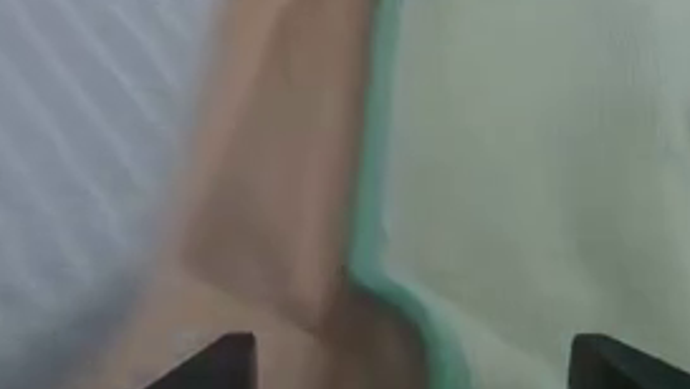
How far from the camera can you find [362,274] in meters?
0.154

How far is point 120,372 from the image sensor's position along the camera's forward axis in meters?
0.124

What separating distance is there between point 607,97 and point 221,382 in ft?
0.565

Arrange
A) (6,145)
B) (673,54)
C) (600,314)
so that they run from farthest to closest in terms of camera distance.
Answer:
1. (673,54)
2. (600,314)
3. (6,145)

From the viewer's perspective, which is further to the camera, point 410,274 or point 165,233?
point 410,274

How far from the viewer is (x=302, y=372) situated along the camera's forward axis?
14.0cm

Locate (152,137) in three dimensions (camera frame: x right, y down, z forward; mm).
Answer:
(-34, -10, 143)

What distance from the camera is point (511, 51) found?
215 millimetres

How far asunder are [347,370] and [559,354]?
0.169 ft

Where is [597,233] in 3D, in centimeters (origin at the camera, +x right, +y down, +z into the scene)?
(6.1, 1.0, 19.8)

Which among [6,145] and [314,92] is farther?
[314,92]

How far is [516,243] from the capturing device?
0.182 meters

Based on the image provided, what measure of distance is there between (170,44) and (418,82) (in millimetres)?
62

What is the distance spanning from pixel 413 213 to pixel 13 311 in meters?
0.082

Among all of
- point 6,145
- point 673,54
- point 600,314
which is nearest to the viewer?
point 6,145

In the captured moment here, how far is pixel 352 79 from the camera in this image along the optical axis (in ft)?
0.590

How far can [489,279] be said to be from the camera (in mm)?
172

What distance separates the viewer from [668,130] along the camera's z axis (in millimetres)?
235

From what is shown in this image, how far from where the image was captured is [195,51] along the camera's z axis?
0.500 feet

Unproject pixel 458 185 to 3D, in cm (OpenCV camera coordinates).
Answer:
(2.5, -0.2, 18.1)

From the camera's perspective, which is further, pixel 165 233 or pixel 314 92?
pixel 314 92

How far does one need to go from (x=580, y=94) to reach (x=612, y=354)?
13.7 centimetres

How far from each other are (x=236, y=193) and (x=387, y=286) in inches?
1.31
